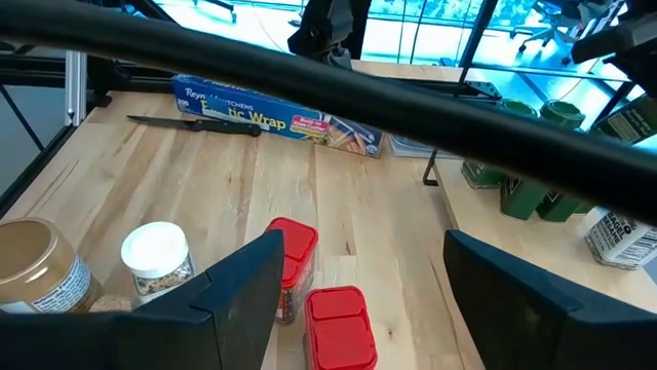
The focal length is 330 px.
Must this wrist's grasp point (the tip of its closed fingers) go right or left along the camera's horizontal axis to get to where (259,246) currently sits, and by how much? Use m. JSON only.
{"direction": "left", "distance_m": 0.031}

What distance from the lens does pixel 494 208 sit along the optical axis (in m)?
0.40

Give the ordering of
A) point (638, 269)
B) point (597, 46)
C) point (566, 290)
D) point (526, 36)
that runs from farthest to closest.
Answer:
point (526, 36), point (638, 269), point (597, 46), point (566, 290)

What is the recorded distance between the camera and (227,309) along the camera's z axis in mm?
63

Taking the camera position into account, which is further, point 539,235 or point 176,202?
point 176,202

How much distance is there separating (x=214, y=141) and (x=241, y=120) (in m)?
0.06

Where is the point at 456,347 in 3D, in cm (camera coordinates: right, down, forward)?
(12.0, 15.8, 32.4)

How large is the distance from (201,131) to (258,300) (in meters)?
0.50

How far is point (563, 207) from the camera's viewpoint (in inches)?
15.02

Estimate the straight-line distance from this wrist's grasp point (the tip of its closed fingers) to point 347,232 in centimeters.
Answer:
30.6

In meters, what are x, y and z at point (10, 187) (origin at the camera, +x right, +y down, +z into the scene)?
(-0.401, 0.001, 0.409)

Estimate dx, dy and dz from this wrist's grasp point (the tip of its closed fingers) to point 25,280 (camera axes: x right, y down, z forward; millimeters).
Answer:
(-219, 44, 113)

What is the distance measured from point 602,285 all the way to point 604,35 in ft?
0.80

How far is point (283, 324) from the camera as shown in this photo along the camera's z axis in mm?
323

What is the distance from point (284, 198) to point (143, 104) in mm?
327

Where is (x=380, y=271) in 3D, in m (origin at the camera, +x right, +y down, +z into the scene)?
(0.052, 0.096, 0.377)

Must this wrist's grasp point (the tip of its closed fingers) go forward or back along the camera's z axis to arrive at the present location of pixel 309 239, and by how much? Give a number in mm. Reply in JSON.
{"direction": "forward", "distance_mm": 191}

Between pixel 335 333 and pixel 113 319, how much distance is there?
0.745ft

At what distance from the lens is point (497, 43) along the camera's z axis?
3147 mm

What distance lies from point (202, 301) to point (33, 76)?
0.73 m

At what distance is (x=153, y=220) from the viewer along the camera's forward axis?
396 millimetres

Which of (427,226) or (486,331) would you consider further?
(427,226)

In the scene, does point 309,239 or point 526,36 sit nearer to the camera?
point 309,239

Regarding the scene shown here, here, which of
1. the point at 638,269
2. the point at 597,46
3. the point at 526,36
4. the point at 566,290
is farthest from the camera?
the point at 526,36

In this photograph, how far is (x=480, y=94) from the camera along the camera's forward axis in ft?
2.19

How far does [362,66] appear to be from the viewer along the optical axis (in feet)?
2.38

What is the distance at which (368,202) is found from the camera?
0.45 m
